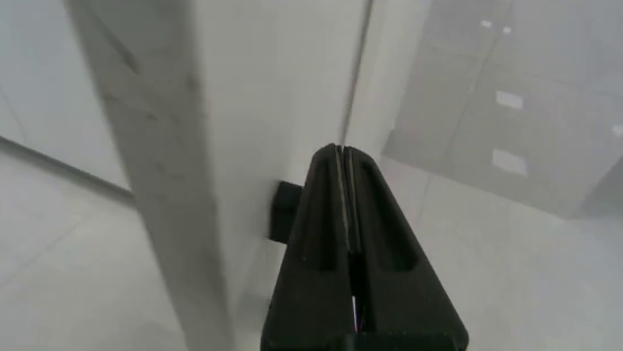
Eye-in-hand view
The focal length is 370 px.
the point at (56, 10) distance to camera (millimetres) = 573
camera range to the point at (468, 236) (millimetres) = 1041
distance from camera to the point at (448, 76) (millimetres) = 986
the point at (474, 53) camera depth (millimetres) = 920
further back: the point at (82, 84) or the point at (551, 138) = point at (551, 138)
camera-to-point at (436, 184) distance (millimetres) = 1165
